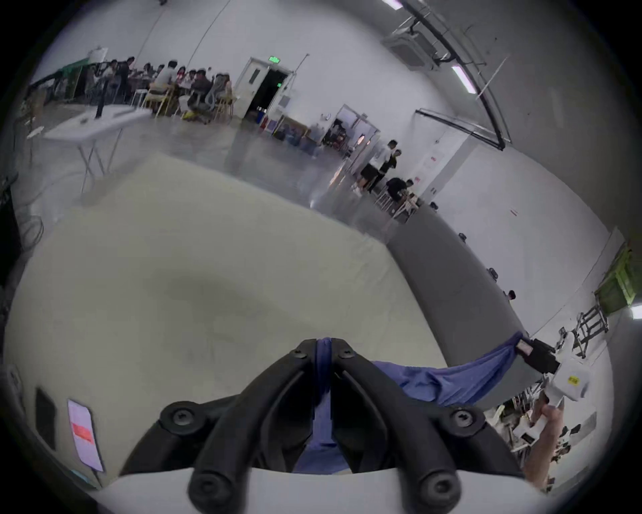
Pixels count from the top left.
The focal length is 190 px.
distance the surface at (423, 108) and the surface at (346, 156)
Measure in m. Tell me briefly.
Somewhere around 3.90 meters.
Depth ordering question: the surface at (423, 108) in front of the surface at (158, 254) relative to the camera?
No.
How far off is the surface at (346, 156) from whoever took this picture, in m? Answer in a sentence.
The camera is 7.08 meters from the surface at (346, 156).
distance from camera to the surface at (486, 209), in m? Tell me briefly.
About 4.91 meters from the camera.
